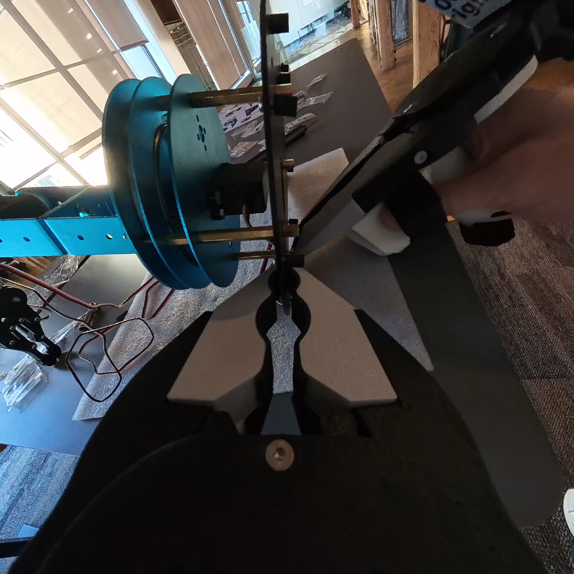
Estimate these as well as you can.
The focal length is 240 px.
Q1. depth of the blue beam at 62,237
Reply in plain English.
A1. The camera is 12.9 cm from the blue beam at 62,237.

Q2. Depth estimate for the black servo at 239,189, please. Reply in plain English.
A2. 12.2 cm.

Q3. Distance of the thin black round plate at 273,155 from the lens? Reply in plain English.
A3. 9.1 cm or so.

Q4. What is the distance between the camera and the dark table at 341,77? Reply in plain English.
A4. About 56.9 cm.

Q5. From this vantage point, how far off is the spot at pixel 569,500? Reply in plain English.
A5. 70.2 cm or so.

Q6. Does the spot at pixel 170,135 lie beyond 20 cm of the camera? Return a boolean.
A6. False

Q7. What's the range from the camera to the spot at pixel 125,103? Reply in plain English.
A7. Looks like 9.4 cm.

